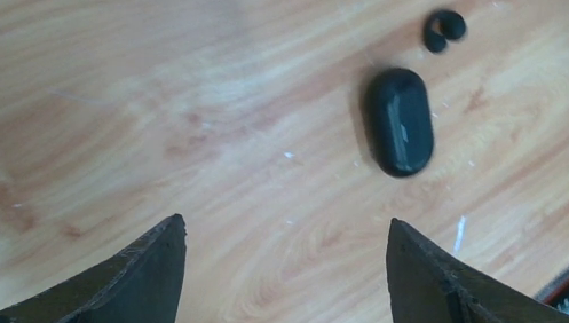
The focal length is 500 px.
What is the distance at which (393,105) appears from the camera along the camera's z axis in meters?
0.274

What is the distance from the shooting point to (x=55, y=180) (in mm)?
222

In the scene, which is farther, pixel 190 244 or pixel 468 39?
pixel 468 39

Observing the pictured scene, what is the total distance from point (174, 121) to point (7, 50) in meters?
0.076

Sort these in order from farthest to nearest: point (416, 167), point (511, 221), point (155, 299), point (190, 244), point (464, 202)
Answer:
1. point (511, 221)
2. point (464, 202)
3. point (416, 167)
4. point (190, 244)
5. point (155, 299)

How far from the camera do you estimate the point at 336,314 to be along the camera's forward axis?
322mm

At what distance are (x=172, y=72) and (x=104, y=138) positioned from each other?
43mm

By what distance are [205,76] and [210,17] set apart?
28 mm

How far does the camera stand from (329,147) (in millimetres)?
287

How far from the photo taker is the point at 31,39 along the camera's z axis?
0.673 feet

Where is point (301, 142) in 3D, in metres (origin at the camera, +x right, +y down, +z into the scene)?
(0.010, -0.010, 0.278)

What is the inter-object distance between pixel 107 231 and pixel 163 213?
0.092 ft

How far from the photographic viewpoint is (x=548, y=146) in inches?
15.11

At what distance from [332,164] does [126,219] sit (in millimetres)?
119

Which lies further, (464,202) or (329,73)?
(464,202)

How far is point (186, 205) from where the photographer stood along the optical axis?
0.835ft

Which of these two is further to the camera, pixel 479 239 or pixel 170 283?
pixel 479 239

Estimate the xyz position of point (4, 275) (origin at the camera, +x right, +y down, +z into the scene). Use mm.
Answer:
(-126, 51, 222)

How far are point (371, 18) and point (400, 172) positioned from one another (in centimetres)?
9.0

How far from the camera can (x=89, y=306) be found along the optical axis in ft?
0.271

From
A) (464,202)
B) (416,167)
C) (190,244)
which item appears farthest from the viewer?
(464,202)

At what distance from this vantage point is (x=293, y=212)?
0.286m

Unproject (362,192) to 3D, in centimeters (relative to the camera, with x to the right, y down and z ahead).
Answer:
(4.8, 2.0, 30.7)
